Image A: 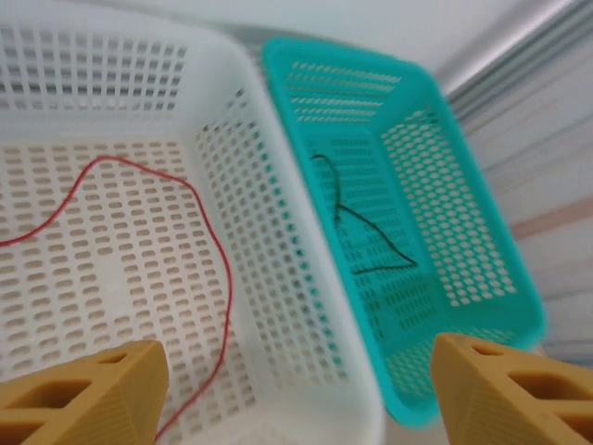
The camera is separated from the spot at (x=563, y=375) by 7 cm.
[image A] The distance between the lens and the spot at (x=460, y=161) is 44 cm.
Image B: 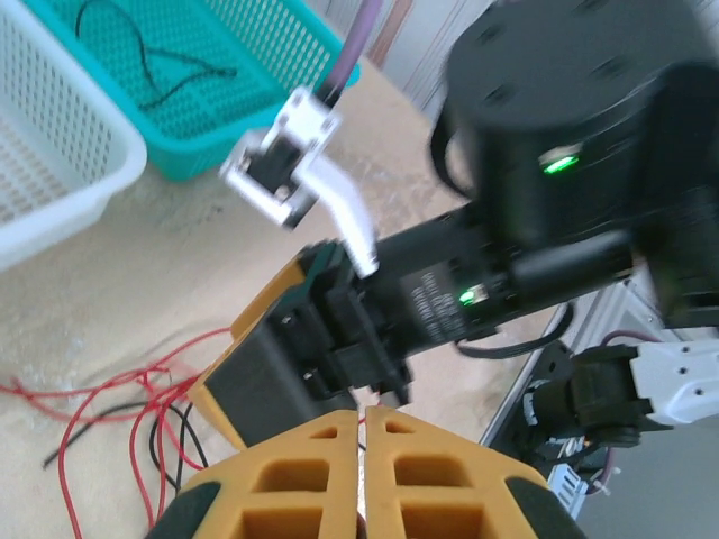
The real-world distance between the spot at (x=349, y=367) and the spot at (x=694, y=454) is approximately 65 cm.
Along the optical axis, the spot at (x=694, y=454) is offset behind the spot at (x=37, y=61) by 22 cm.
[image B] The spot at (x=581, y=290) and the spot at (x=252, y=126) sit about 32 cm from each other.
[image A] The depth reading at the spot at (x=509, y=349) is 8 cm.
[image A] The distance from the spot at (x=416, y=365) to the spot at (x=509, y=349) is 29 cm.
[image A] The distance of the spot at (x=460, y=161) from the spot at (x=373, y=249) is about 15 cm.
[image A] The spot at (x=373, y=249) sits 44 cm from the camera.
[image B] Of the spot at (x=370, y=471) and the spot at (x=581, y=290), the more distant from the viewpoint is the spot at (x=581, y=290).
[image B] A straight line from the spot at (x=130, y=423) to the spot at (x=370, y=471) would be 36 cm long.
